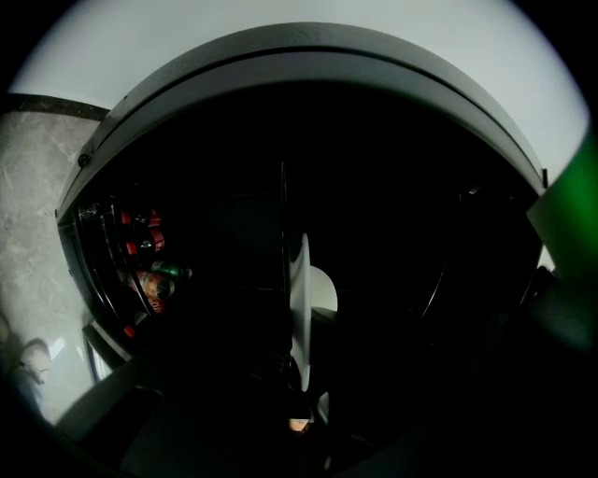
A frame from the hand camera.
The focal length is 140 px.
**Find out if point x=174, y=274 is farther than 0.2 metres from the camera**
yes

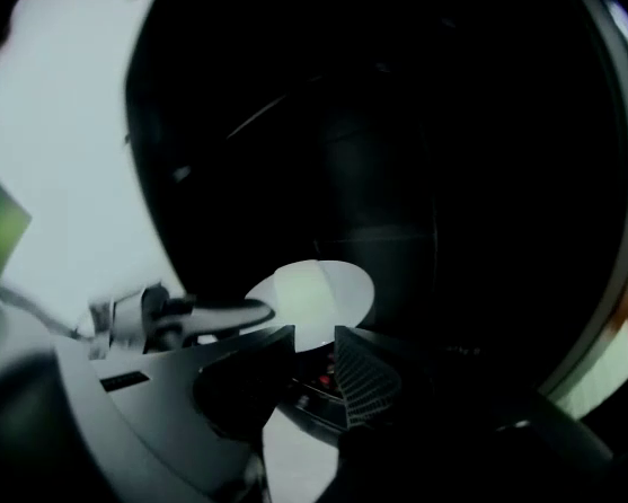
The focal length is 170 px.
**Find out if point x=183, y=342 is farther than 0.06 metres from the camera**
yes

